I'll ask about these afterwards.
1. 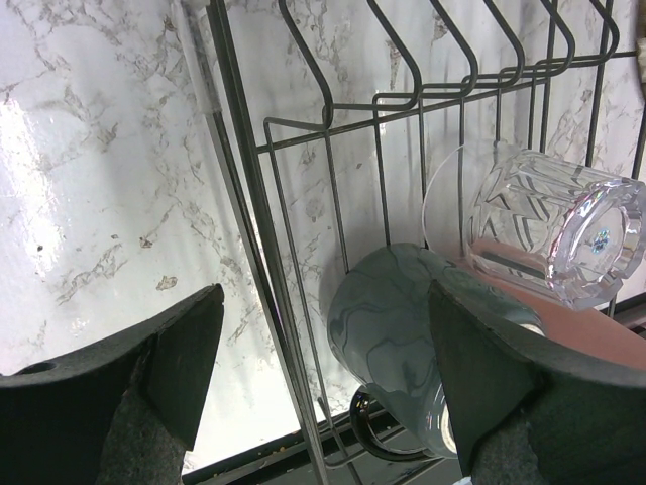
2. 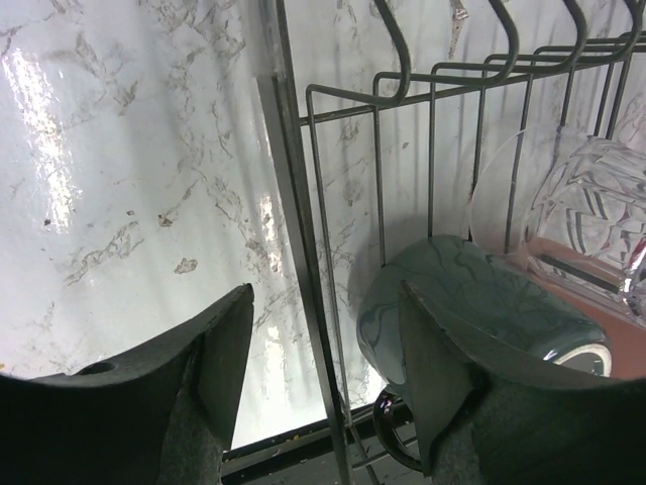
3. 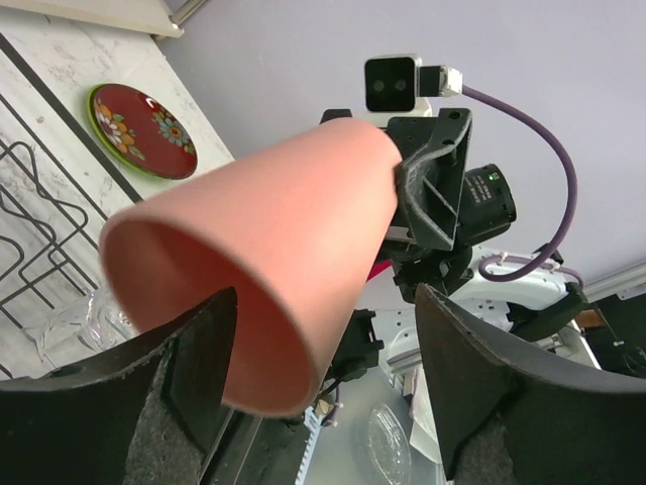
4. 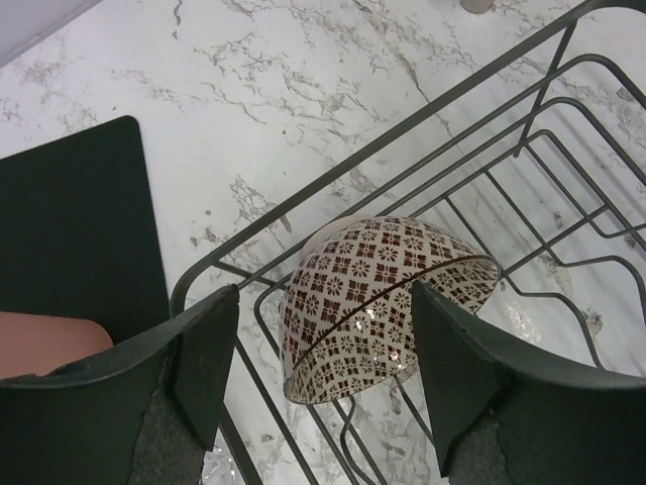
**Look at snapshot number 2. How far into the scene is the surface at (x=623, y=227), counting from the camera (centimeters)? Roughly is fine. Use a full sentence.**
Measured from the camera, the surface at (x=623, y=227) is 15 centimeters away.

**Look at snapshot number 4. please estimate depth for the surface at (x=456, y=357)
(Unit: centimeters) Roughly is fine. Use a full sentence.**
The z-distance from the camera to the surface at (x=456, y=357) is 10 centimeters.

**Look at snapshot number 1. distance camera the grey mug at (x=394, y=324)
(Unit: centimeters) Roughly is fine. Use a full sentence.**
The distance from the camera to the grey mug at (x=394, y=324) is 19 centimeters.

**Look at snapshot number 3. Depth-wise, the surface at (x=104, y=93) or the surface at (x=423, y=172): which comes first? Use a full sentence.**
Looking at the surface at (x=104, y=93) and the surface at (x=423, y=172), what sits nearer the lens is the surface at (x=423, y=172).

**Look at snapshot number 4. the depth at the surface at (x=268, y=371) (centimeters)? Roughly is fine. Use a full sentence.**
From where the picture was taken, the surface at (x=268, y=371) is about 28 centimeters away.

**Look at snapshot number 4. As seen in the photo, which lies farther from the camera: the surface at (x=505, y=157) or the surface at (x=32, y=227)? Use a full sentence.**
As for the surface at (x=505, y=157) and the surface at (x=32, y=227), the farther away is the surface at (x=32, y=227).

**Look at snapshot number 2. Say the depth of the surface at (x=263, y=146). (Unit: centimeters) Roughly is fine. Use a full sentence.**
The range from the camera to the surface at (x=263, y=146) is 18 centimeters.

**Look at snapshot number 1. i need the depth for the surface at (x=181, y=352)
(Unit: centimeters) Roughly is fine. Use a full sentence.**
The camera is separated from the surface at (x=181, y=352) by 11 centimeters.

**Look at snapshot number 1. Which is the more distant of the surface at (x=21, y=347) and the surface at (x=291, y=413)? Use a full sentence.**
Between the surface at (x=21, y=347) and the surface at (x=291, y=413), the more distant from the lens is the surface at (x=291, y=413).

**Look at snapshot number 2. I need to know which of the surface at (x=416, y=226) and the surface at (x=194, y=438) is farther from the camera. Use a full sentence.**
Between the surface at (x=416, y=226) and the surface at (x=194, y=438), the more distant from the lens is the surface at (x=416, y=226).

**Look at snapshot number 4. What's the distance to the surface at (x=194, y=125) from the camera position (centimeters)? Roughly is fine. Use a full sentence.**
The estimated depth of the surface at (x=194, y=125) from the camera is 32 centimeters.

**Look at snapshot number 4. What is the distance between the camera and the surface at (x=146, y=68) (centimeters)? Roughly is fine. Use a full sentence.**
The image puts the surface at (x=146, y=68) at a depth of 33 centimeters.

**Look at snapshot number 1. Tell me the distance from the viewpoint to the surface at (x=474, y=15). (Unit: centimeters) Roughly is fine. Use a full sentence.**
The camera is separated from the surface at (x=474, y=15) by 24 centimeters.

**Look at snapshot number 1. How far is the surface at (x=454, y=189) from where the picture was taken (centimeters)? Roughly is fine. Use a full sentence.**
The surface at (x=454, y=189) appears at a camera distance of 27 centimeters.

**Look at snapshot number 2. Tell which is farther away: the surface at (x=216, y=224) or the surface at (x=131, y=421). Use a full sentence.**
From the camera's viewpoint, the farther of the surface at (x=216, y=224) and the surface at (x=131, y=421) is the surface at (x=216, y=224).

